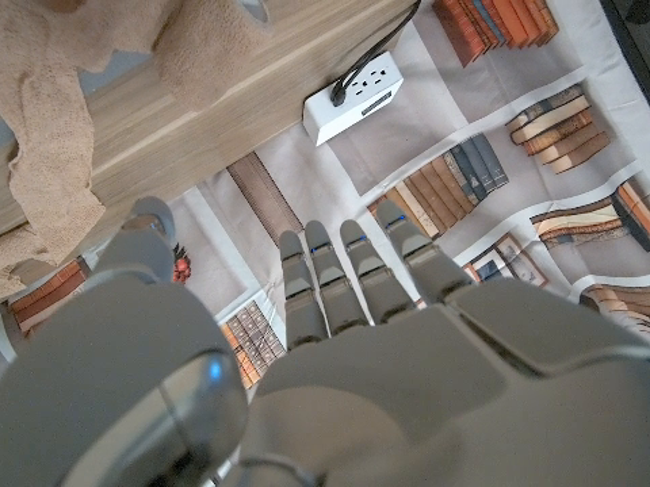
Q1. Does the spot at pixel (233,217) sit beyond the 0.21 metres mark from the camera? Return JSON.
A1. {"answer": true}

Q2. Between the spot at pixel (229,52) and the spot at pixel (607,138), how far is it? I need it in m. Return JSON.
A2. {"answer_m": 0.573}

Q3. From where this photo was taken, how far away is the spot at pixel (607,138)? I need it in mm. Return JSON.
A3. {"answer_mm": 492}

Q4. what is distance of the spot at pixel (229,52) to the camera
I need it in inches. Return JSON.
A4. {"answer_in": 7.5}

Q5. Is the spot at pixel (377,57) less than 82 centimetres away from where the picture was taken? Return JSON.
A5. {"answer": true}

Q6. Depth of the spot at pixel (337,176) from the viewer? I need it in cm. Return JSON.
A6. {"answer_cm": 49.6}

